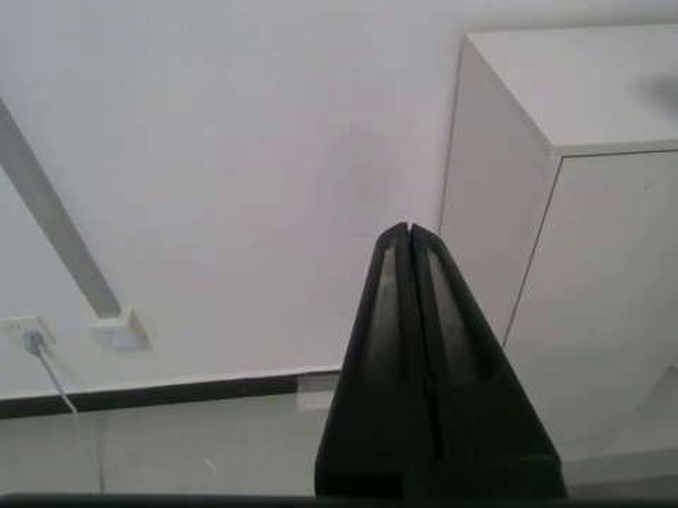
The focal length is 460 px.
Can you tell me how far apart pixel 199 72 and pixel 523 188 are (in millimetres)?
391

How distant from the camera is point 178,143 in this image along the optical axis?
612 millimetres

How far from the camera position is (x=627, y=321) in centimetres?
47.9

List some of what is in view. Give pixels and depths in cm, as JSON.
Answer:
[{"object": "cabinet", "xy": [629, 85], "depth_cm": 38.2}]

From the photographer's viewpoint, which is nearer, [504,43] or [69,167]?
[504,43]

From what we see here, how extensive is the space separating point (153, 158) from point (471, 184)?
0.409 m

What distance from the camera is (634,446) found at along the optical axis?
2.537 feet

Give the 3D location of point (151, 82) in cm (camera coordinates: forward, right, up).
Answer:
(56.0, -21.7, 20.0)

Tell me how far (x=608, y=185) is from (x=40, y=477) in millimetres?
1107

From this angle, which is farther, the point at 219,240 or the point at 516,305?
the point at 219,240

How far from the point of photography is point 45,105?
0.572 metres

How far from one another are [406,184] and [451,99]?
0.137 m

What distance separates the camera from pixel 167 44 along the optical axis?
1.747ft

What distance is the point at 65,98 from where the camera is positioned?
1.862 feet

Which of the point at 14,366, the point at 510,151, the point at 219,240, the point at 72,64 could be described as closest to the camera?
the point at 510,151

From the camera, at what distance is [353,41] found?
54.1 cm

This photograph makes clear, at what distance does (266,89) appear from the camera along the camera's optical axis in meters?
0.571

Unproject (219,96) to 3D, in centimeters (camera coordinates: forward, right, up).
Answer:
(57.4, -14.3, 19.0)
